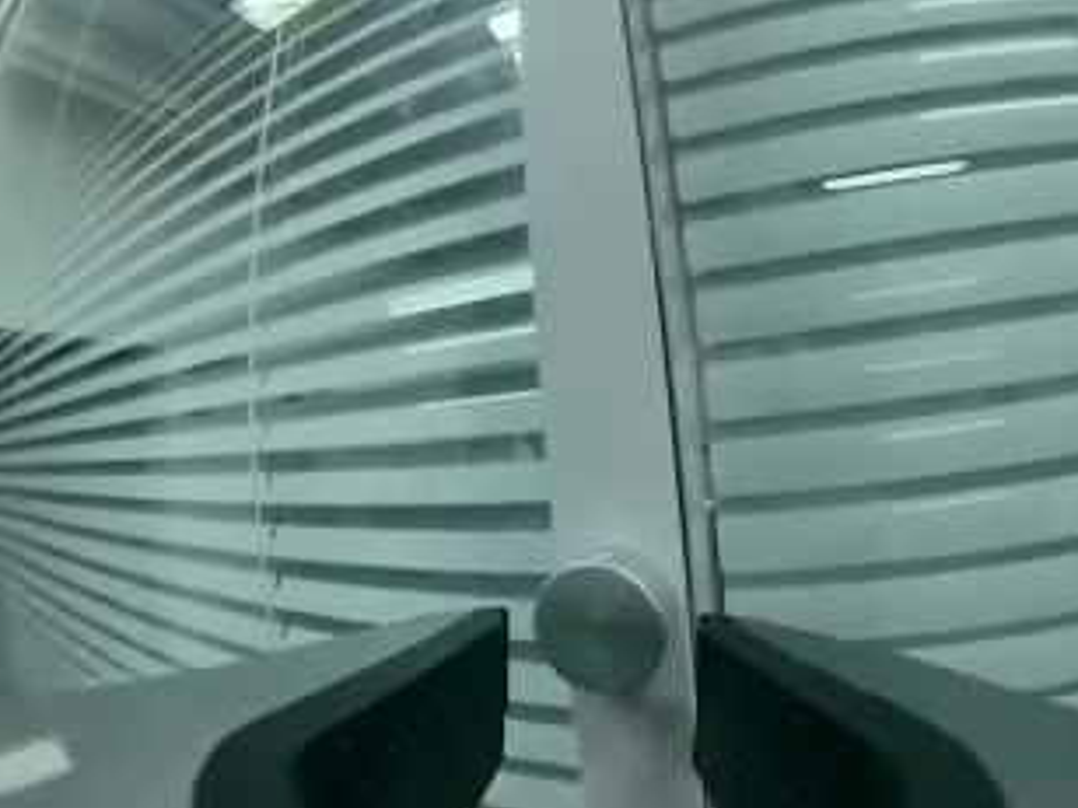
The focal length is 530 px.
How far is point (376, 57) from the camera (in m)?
0.205
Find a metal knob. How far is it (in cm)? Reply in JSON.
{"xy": [603, 627], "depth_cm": 10.5}
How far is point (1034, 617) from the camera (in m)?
0.121
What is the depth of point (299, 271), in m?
0.211
